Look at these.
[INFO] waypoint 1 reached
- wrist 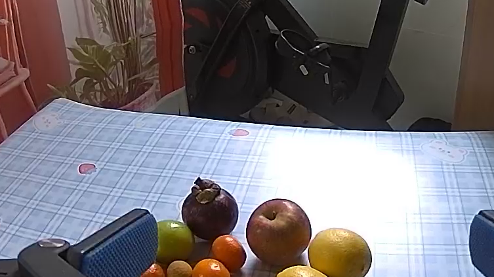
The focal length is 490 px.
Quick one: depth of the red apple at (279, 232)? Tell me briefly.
About 45.8 cm from the camera.
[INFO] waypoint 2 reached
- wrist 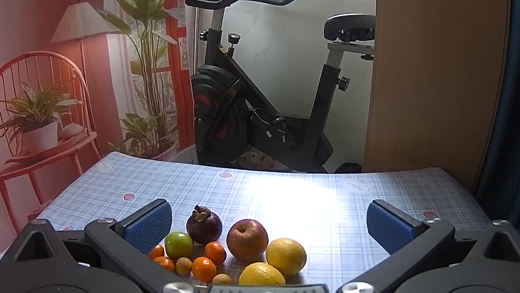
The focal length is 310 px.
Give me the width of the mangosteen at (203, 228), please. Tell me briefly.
roughly 6.0 cm
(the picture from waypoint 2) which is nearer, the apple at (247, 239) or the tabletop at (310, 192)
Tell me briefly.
The apple, it seems.
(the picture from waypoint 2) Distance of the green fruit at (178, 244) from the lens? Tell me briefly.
Estimated at 44.4 cm.
